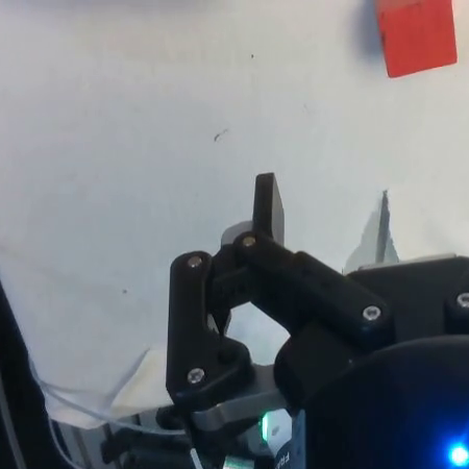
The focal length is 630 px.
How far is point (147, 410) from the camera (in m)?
0.784
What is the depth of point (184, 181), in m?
0.567
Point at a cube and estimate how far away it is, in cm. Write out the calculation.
Location: (416, 38)
Endpoints: (381, 39), (454, 30)
Size in the image = √((454 − 381)² + (39 − 30)²) = 74 px
Physical size ≈ 4.9 cm
Distance from the camera = focal length × physical size ÷ size in the image = 630 × 4.9 ÷ 74 = 41.7 cm
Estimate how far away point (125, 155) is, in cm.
55.0
